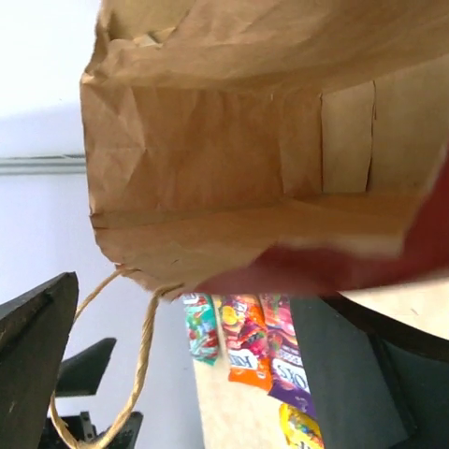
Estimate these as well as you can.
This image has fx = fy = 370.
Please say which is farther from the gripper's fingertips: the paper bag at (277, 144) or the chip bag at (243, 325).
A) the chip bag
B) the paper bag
A) the chip bag
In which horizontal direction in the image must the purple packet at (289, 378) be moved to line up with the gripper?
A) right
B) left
B) left
